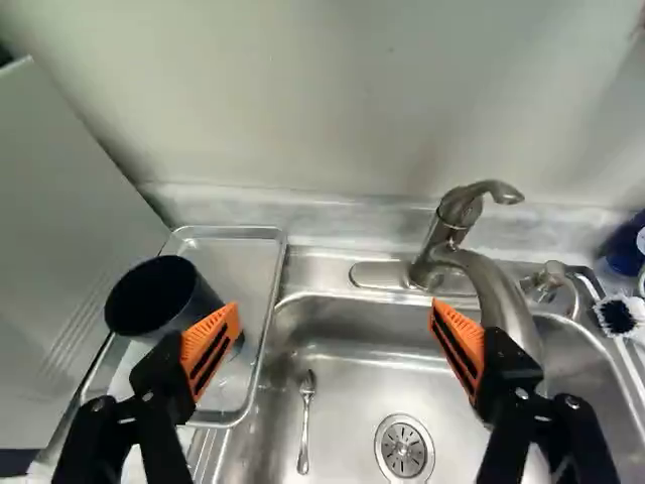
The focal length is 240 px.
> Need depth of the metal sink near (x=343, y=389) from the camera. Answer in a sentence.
I'd say 521 millimetres.
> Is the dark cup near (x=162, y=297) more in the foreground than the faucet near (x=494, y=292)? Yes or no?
no
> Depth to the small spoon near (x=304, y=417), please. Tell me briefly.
Roughly 491 millimetres.
